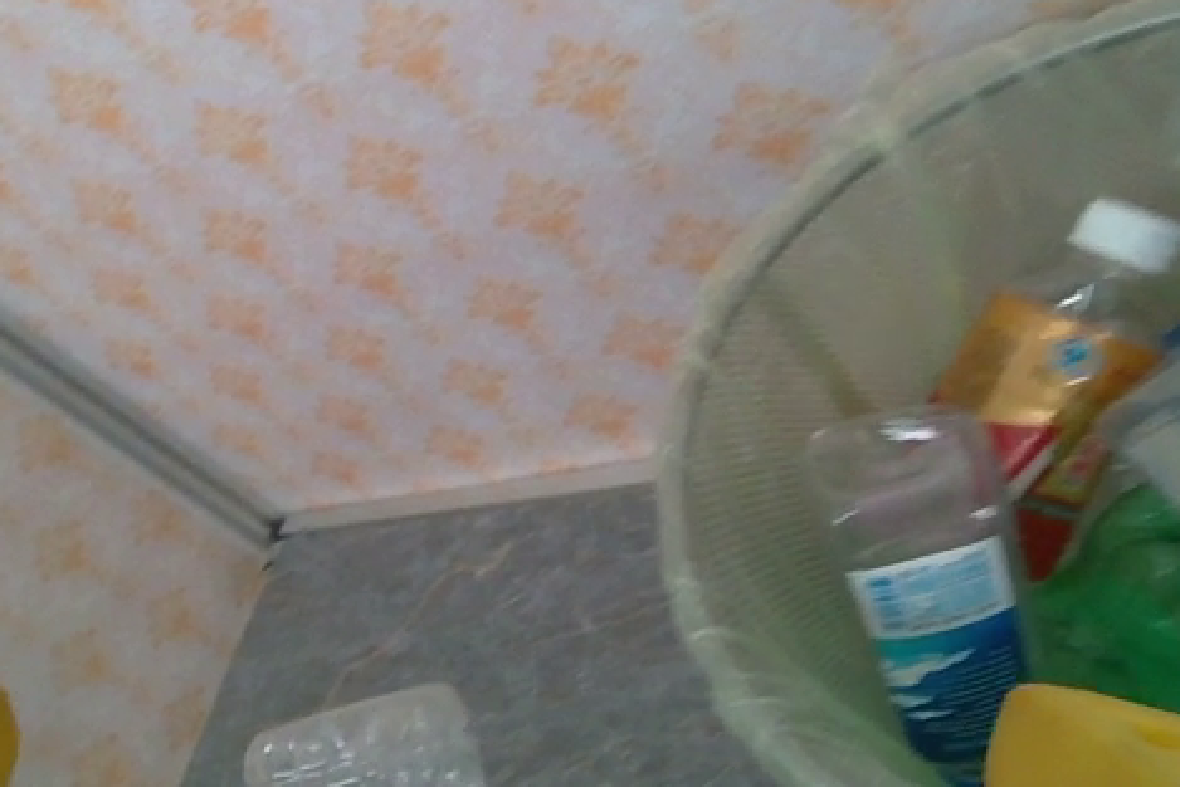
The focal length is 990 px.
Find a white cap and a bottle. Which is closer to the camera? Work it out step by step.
White cap: at (1123, 232), depth ≈ 32.2 cm
Bottle: at (909, 494), depth ≈ 27.8 cm
Depths: 27.8 < 32.2
Answer: bottle
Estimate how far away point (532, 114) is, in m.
0.518
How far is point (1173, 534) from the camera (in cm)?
30.2
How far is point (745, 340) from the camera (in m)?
0.329
